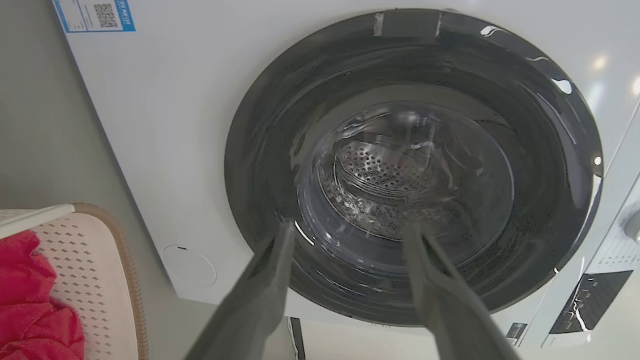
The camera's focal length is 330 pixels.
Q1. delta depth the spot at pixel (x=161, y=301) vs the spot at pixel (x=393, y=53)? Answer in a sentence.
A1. The range offset of the spot at pixel (x=161, y=301) beyond the spot at pixel (x=393, y=53) is 0.318 metres.

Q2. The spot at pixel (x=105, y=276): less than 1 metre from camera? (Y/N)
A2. Y

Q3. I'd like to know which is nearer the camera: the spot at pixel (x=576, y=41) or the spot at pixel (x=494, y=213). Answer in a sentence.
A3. Of the two, the spot at pixel (x=576, y=41) and the spot at pixel (x=494, y=213), the one nearest the camera is the spot at pixel (x=576, y=41).

